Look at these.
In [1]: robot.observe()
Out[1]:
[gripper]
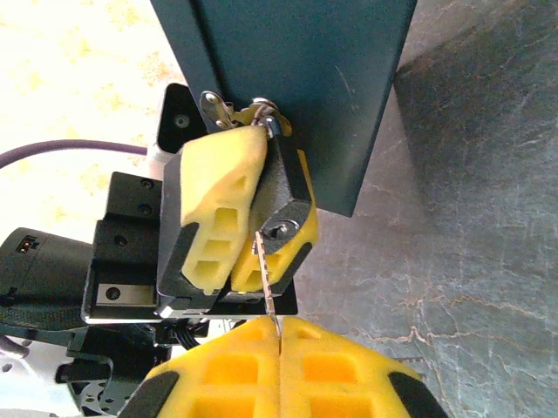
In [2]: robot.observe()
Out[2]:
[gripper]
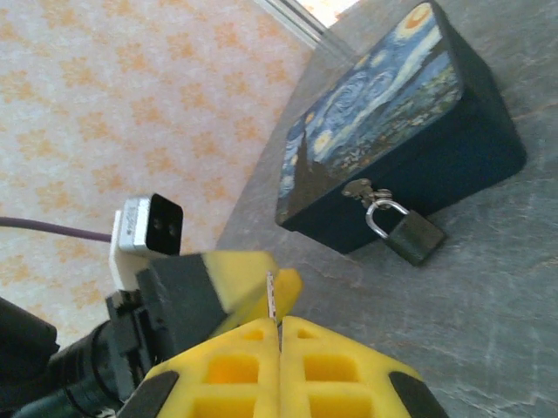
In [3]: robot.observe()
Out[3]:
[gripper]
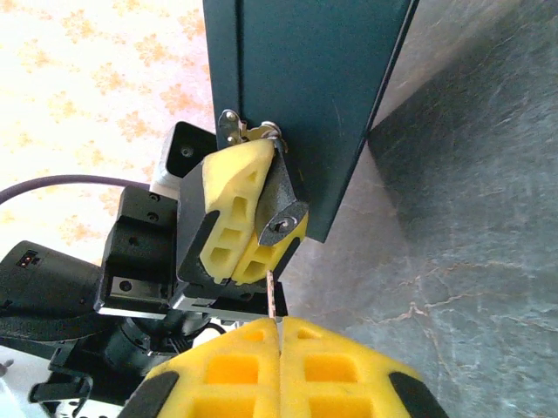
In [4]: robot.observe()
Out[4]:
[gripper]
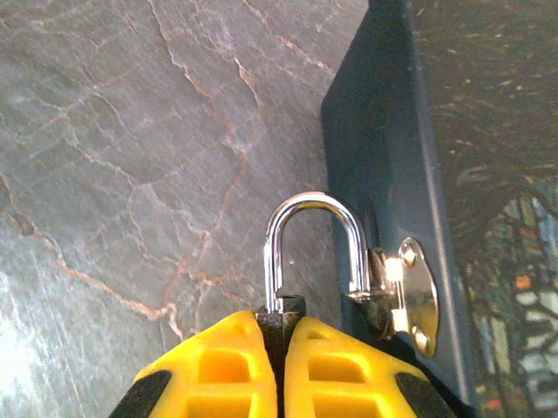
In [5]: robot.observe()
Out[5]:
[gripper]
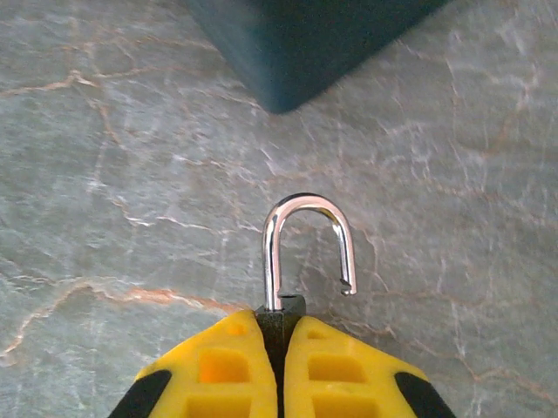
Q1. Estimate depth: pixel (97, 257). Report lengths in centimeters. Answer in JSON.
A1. {"answer_cm": 14.1}

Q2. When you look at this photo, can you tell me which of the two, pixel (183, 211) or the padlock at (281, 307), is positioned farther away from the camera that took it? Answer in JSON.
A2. {"answer": "pixel (183, 211)"}

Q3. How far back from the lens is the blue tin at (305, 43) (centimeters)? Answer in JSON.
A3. {"answer_cm": 10.1}

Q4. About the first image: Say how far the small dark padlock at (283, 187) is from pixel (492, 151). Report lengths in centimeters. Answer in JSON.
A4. {"answer_cm": 11.5}

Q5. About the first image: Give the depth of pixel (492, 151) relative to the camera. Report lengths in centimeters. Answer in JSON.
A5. {"answer_cm": 15.4}

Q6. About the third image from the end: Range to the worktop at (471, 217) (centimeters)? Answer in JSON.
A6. {"answer_cm": 16.3}

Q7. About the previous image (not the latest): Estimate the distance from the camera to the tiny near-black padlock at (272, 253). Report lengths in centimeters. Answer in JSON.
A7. {"answer_cm": 9.0}

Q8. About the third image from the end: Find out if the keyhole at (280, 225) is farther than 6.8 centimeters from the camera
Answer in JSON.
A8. {"answer": true}

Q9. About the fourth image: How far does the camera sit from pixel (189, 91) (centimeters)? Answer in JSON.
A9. {"answer_cm": 13.8}

